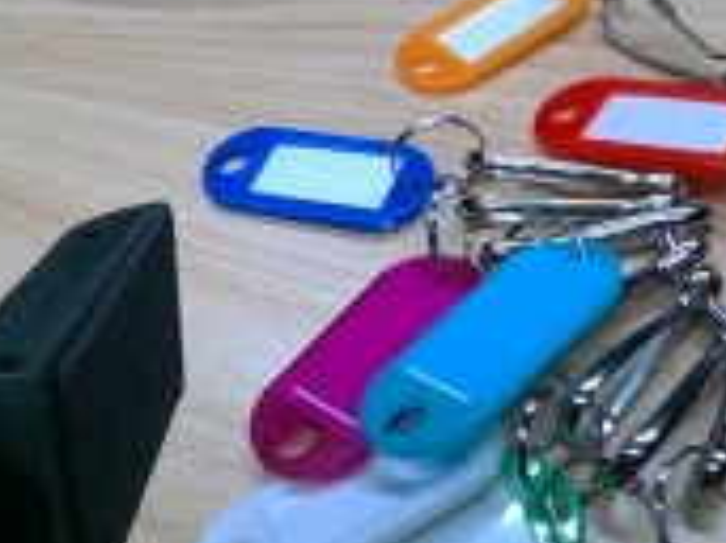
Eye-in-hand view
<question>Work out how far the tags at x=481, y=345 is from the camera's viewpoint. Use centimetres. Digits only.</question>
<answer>13.6</answer>
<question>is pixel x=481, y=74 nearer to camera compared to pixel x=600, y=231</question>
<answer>no</answer>
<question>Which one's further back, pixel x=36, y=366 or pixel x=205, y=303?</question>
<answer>pixel x=205, y=303</answer>
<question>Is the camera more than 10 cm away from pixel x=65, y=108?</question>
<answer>yes</answer>
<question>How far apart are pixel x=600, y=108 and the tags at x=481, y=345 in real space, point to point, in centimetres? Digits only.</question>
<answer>6.2</answer>
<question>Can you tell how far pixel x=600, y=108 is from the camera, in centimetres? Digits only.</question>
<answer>17.3</answer>
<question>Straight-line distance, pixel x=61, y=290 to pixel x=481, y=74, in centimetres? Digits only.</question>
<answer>12.9</answer>
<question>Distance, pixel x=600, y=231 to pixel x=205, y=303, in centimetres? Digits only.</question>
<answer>7.0</answer>
